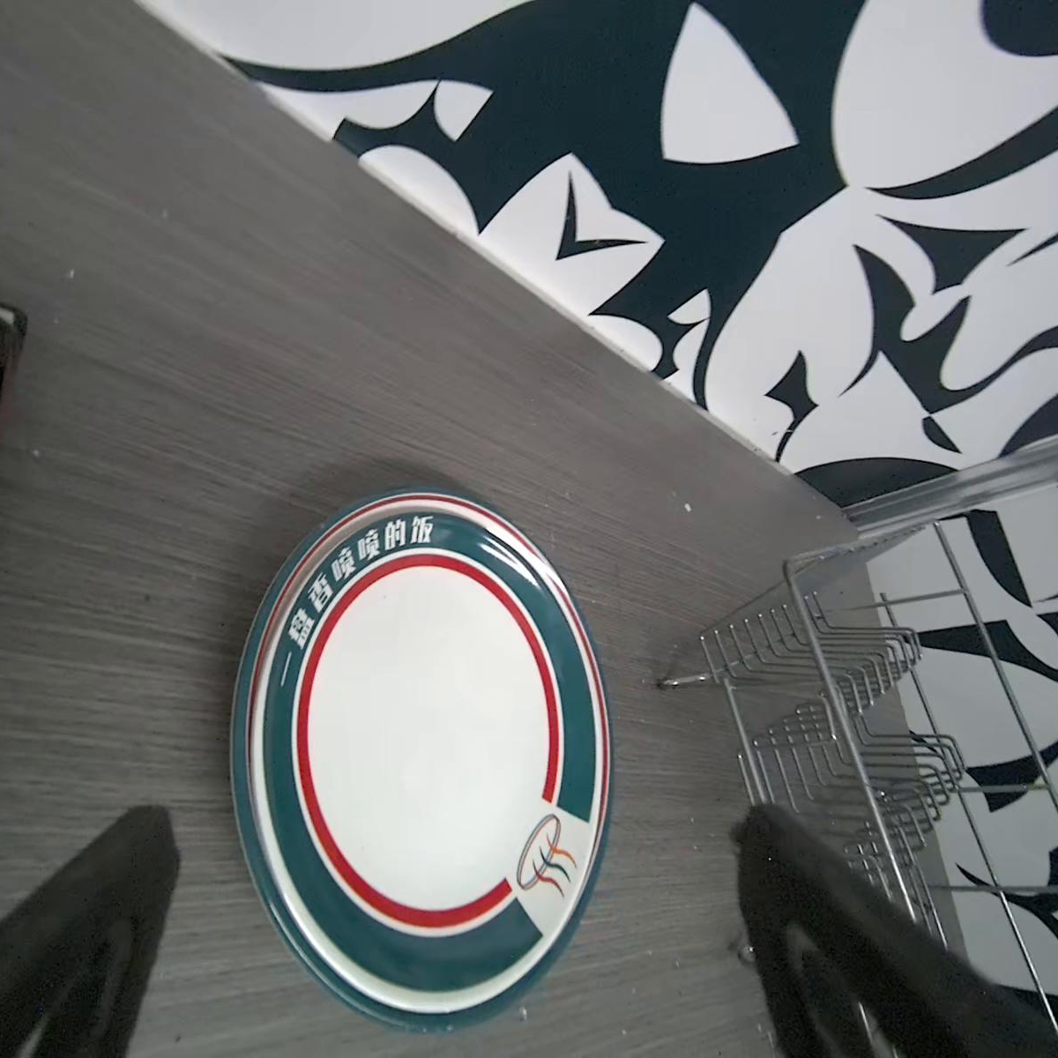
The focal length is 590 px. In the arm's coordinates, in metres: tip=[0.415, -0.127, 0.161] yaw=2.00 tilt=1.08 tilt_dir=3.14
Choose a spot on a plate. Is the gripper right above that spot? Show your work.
Plate: at (418, 696)
Spot straight below the gripper: (171, 838)
Gap right in the picture: about 0.092 m
Gap up in the picture: about 0.051 m
Picture right, in the arm's axes = (cos(yaw), sin(yaw)) = (cos(2.00), sin(2.00)) = (-0.416, 0.909)
Picture up, in the arm's axes = (-sin(yaw), cos(yaw)) = (-0.909, -0.416)
Move = gap right * picture right + gap up * picture up = 0.092 * (-0.416, 0.909) + 0.051 * (-0.909, -0.416) = (-0.085, 0.062) m
Goal = tip + move = (0.415, -0.127) + (-0.085, 0.062) = (0.330, -0.065) m
Length of the move = sqrt((-0.085)^2 + 0.062^2) = 0.105 m
Lined up (within 0.02 m)? 0.105 >= 0.02, so no
